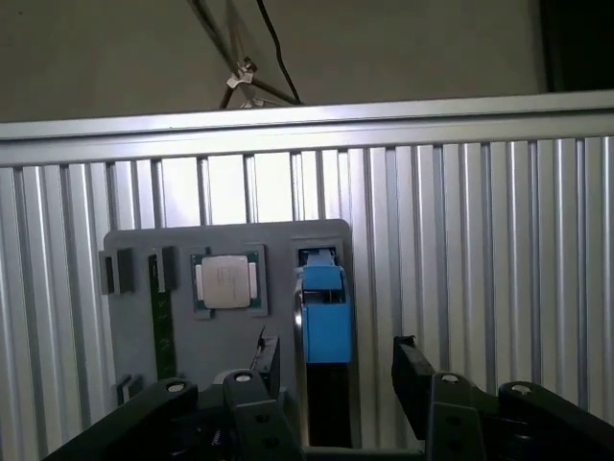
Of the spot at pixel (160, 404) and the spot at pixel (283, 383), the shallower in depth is the spot at pixel (160, 404).
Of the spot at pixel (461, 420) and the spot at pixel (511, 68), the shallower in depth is the spot at pixel (461, 420).
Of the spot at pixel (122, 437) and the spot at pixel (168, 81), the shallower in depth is the spot at pixel (122, 437).
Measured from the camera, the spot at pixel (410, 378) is 11.4 cm away.
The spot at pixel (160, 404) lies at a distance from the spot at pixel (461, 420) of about 6.3 cm.
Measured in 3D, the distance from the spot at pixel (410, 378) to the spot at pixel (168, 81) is 115.0 cm.
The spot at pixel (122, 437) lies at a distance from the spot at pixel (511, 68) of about 126.0 cm.
